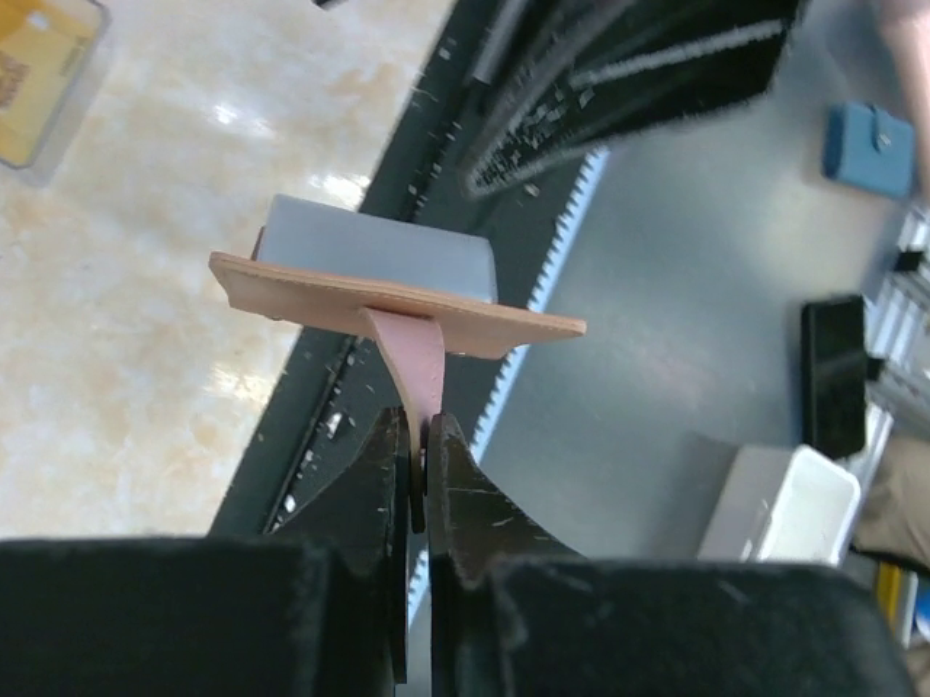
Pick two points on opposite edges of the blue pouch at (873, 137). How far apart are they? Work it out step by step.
Actual span ≈ 7.9 cm
Edges: (863, 189), (879, 110)
Span in the image = sqrt((879 - 863)^2 + (189 - 110)^2) = 81 px
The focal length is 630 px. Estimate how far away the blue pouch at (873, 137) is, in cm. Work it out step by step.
Distance = focal length * actual span / span in the image = 630 * 7.9 / 81 = 61.4 cm
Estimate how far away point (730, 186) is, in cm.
56.5
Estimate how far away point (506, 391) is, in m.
0.489
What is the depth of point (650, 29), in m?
0.140
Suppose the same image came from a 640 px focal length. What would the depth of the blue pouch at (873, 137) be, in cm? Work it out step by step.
Distance = focal length * actual span / span in the image = 640 * 7.9 / 81 = 62.4 cm
